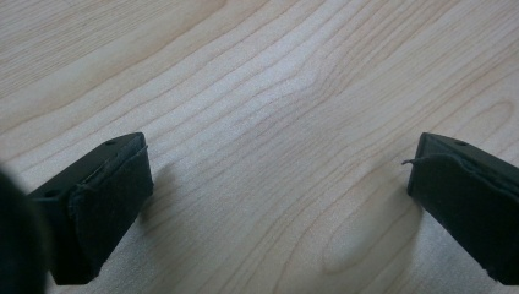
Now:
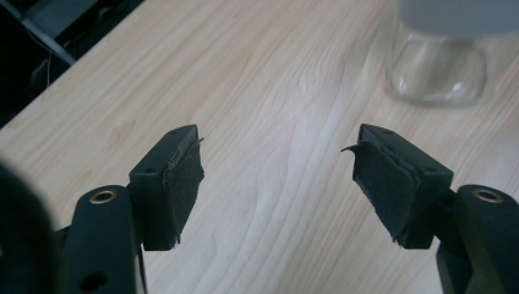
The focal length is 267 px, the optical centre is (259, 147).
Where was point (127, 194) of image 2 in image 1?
on the gripper
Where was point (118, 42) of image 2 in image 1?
out of view
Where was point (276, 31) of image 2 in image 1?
out of view
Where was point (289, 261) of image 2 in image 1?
[331, 34]
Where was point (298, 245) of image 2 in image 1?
[347, 21]
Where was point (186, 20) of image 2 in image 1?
out of view
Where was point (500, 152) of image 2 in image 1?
out of view
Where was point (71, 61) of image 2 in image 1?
out of view
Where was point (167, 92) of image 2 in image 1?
out of view
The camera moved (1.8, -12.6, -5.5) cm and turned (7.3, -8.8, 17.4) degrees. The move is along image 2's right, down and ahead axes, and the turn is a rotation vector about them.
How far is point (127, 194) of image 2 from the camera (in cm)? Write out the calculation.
Same point in image 1: it moves with the camera, so can't triangulate
Estimated depth ≈ 7.3 cm
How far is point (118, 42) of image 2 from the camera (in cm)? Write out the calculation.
Same point in image 1: out of view, so can't triangulate
Estimated depth ≈ 37.8 cm
